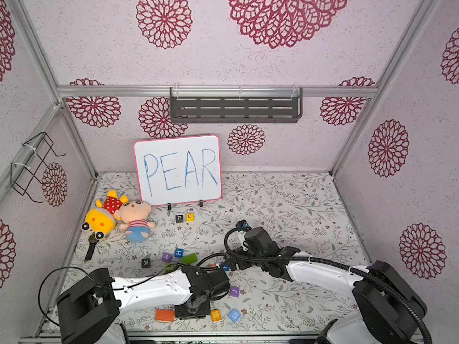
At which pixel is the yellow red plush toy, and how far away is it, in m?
(101, 220), 0.984 m
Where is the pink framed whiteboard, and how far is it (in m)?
(179, 169), 1.062 m
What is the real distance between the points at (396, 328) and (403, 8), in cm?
90.6
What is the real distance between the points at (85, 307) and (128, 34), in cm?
80.3
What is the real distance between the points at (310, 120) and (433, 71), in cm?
40.0
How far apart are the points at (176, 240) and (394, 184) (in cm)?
82.1
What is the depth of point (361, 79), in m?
0.935
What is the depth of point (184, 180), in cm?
107.6
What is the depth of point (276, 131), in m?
1.118
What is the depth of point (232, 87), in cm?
93.7
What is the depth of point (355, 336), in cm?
56.2
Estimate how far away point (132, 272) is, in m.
0.921
